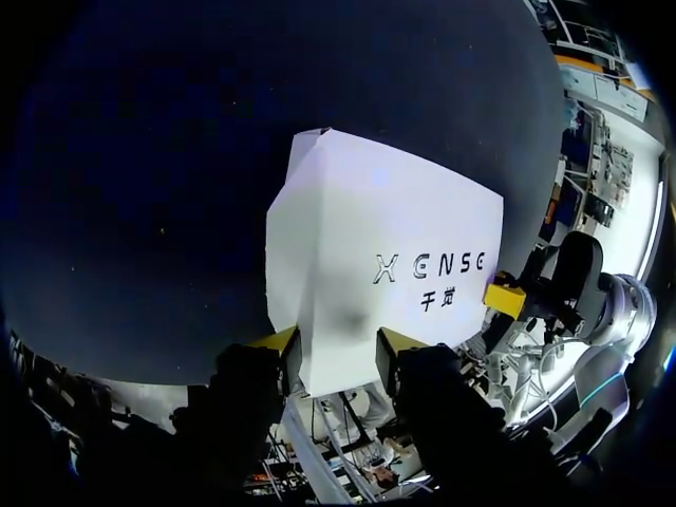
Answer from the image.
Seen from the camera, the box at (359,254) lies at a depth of 10 centimetres.
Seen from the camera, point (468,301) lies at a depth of 17 centimetres.
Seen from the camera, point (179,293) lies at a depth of 13 centimetres.
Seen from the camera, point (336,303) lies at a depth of 11 centimetres.
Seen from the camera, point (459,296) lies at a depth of 16 centimetres.
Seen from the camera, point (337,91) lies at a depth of 11 centimetres.
